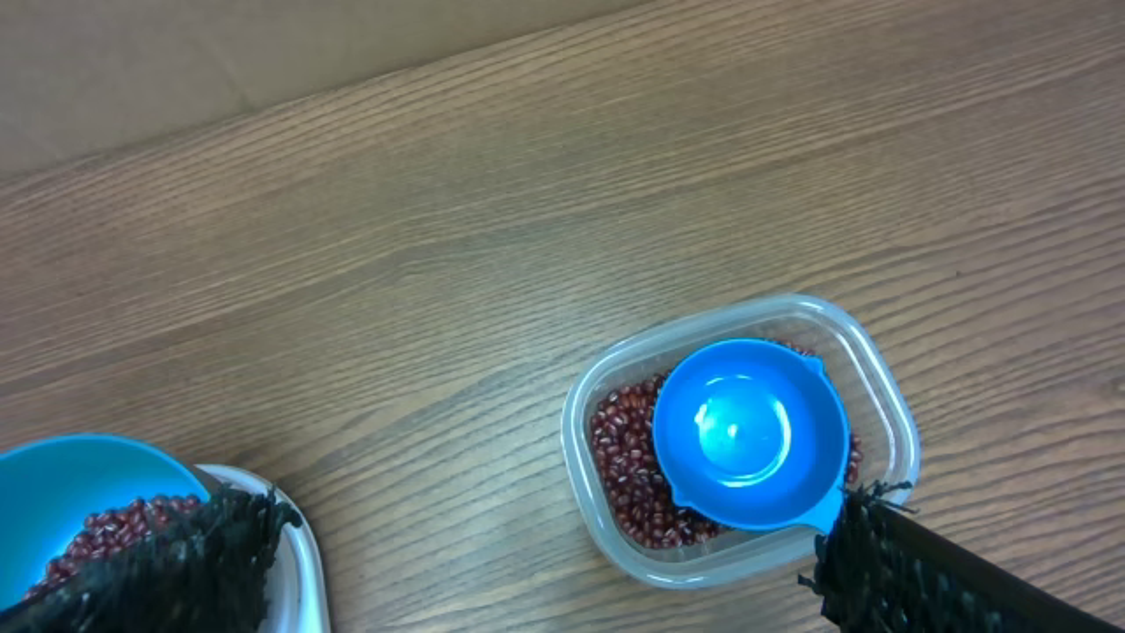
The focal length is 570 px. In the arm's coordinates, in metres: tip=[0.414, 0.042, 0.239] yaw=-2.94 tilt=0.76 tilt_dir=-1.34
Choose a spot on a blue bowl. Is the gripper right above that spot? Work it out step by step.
Blue bowl: pixel (751, 431)
Where the gripper would land: (572, 512)
Offset right in the image ≈ 0.093 m
Offset up in the image ≈ 0.039 m
Image right, in the arm's axes = (cos(yaw), sin(yaw)) = (cos(-2.94), sin(-2.94)) = (-0.980, -0.200)
Image up, in the arm's axes = (-sin(yaw), cos(yaw)) = (0.200, -0.980)
Move = offset right × image right + offset up × image up = 0.093 × (-0.980, -0.200) + 0.039 × (0.200, -0.980) = (-0.083, -0.057) m
Goal = tip + move = (0.414, 0.042) + (-0.083, -0.057) = (0.331, -0.015) m
Distance to move = √((-0.083)² + (-0.057)²) = 0.101 m
Lined up (within 0.02 m)? 0.101 ≥ 0.02, so no
